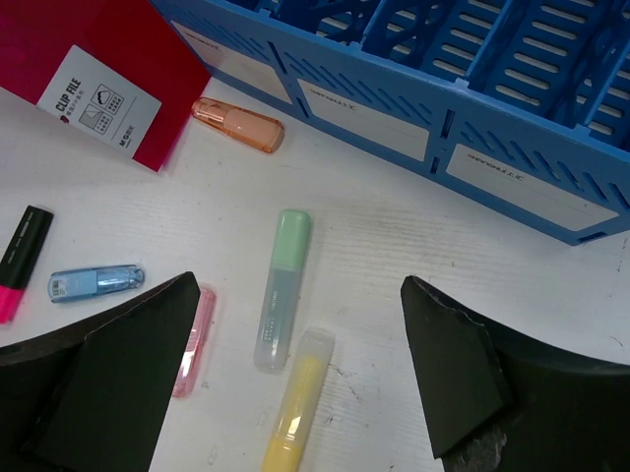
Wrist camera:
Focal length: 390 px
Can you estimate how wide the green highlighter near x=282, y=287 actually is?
2.4 cm
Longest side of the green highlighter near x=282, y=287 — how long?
12.1 cm
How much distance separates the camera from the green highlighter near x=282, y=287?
28.2 cm
